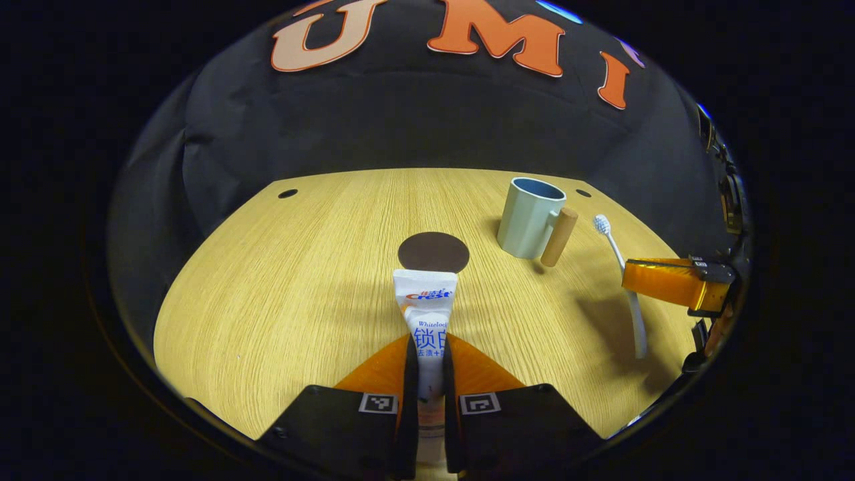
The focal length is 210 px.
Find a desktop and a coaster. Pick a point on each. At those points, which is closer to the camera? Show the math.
Desktop: at (280, 294), depth ≈ 19.9 cm
Coaster: at (433, 252), depth ≈ 26.5 cm
Depths: 19.9 < 26.5
Closer: desktop
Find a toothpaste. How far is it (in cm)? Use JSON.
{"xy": [426, 310], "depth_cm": 13.7}
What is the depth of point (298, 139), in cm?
39.8
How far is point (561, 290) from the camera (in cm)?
21.6
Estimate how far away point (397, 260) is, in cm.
25.4
